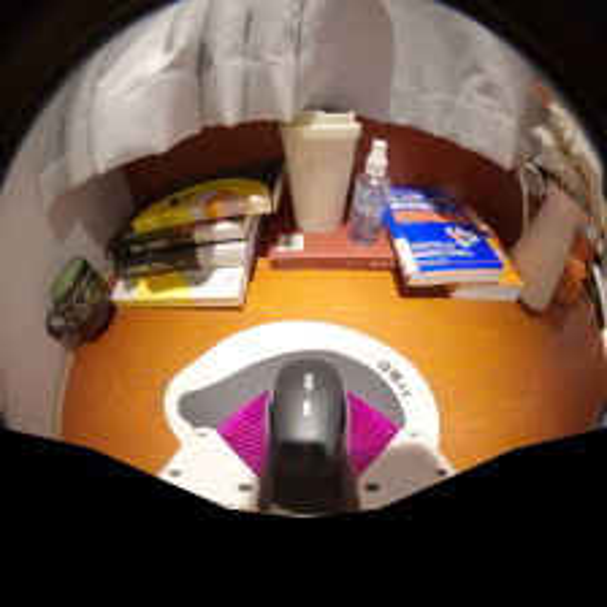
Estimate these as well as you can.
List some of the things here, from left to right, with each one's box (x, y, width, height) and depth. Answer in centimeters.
yellow black book: [130, 157, 155, 76]; 26.2 cm
white gray mouse pad: [179, 350, 227, 78]; 19.6 cm
red book: [268, 198, 128, 73]; 29.8 cm
white cup with lid: [279, 108, 81, 125]; 20.3 cm
clear spray bottle: [350, 138, 43, 109]; 23.3 cm
blue book: [385, 187, 119, 100]; 26.1 cm

